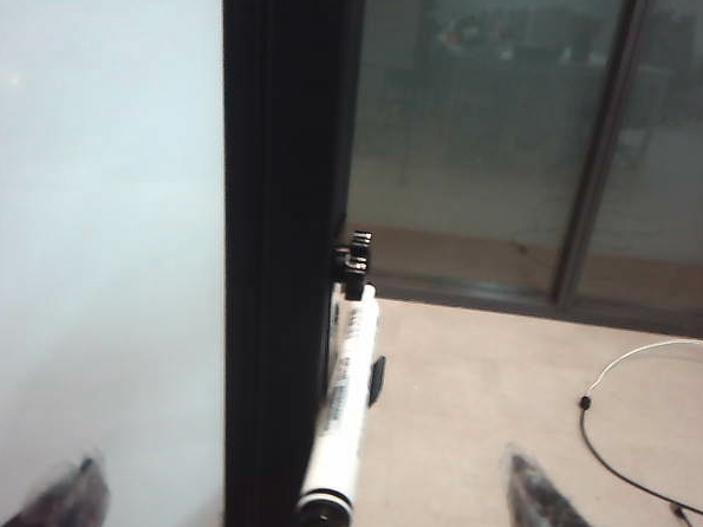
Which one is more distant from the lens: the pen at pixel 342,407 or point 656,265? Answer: point 656,265
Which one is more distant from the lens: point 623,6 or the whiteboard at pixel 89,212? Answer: point 623,6
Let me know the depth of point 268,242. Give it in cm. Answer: 15.7
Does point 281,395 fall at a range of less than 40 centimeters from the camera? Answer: Yes
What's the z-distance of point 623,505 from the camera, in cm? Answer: 124.2
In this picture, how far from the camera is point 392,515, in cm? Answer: 112.7
